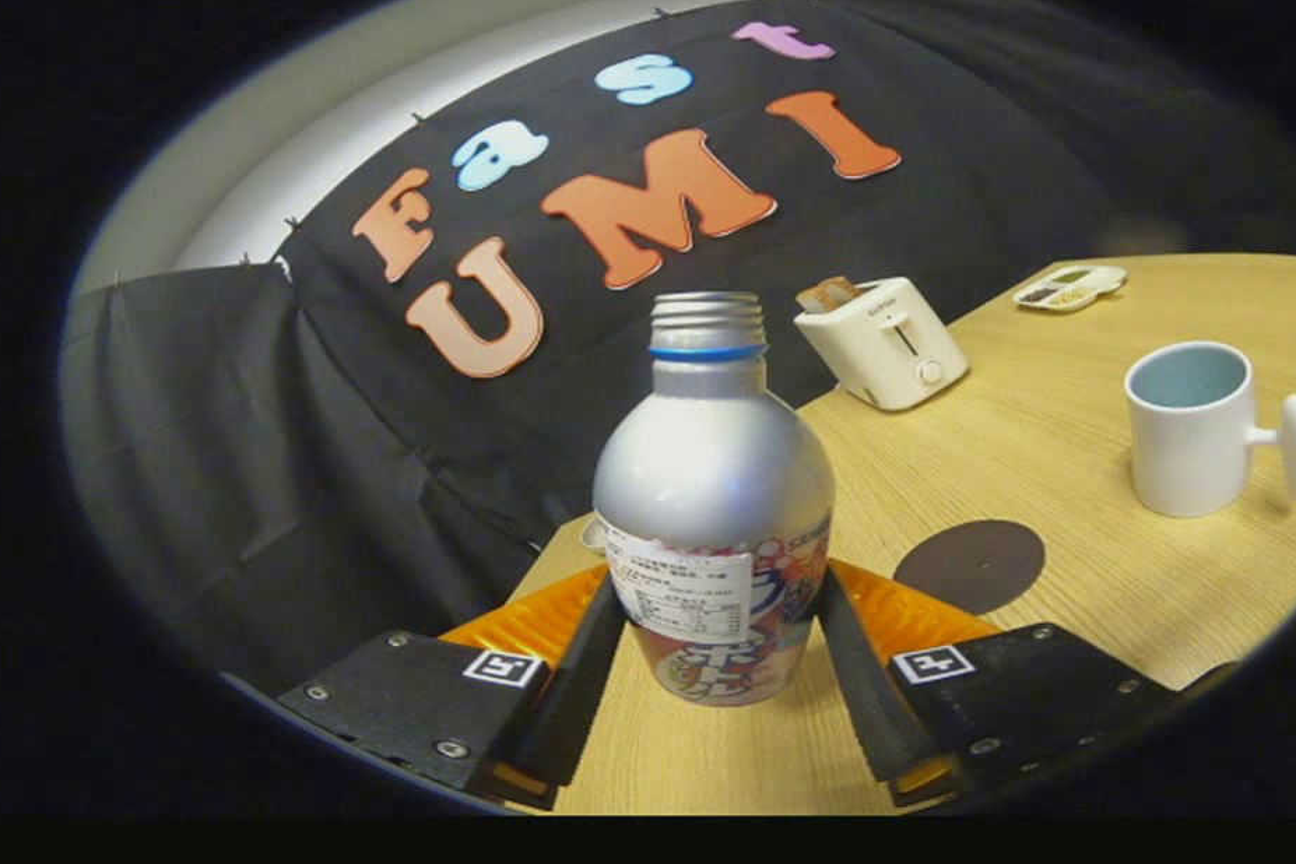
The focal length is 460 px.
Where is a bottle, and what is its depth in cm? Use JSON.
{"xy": [715, 501], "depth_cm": 9.3}
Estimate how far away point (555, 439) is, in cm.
96.0
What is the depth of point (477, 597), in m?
0.883
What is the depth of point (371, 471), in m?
0.848
